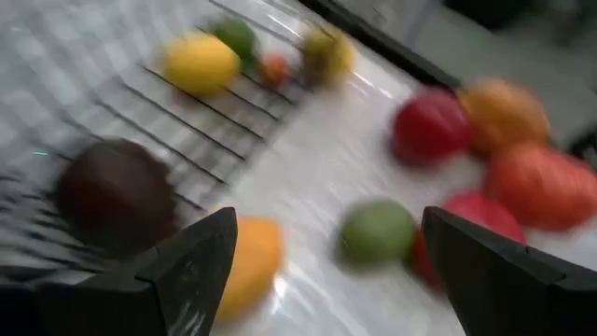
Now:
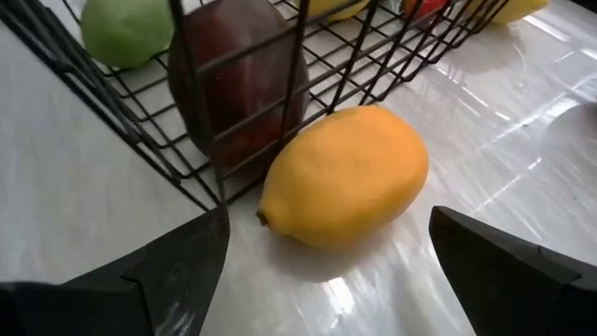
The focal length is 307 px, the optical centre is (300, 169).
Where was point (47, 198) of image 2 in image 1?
out of view
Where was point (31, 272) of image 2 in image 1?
out of view
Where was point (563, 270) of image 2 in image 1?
on the gripper
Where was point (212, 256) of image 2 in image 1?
on the gripper
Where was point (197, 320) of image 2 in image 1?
on the gripper
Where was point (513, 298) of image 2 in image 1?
on the gripper
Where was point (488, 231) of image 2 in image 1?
on the gripper
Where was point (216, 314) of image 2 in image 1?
out of view
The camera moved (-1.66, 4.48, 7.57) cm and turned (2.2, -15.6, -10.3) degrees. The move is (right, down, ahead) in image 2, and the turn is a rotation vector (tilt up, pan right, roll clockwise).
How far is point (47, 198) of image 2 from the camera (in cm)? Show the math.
Match in image 1: out of view, so can't triangulate
Depth ≈ 16.2 cm
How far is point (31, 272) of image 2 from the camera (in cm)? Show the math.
Match in image 1: out of view, so can't triangulate
Depth ≈ 13.9 cm
